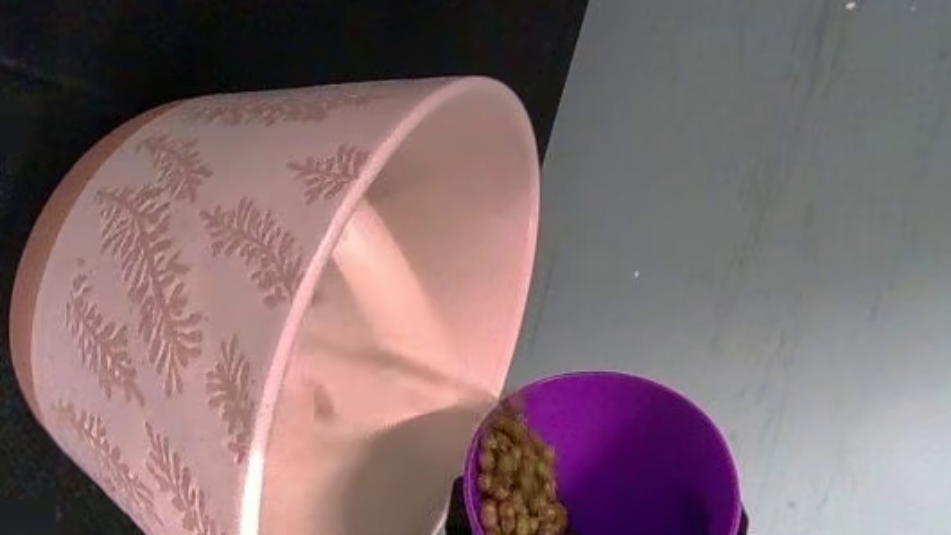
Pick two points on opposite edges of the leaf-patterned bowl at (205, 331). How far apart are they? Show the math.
Physical span: about 10.7 cm
Edges: (127, 512), (470, 78)
Span in pixels = sqrt((470 - 127)^2 + (512 - 78)^2) = 553 px
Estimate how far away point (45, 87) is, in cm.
14.1
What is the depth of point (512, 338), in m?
0.234
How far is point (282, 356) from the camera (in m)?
0.108
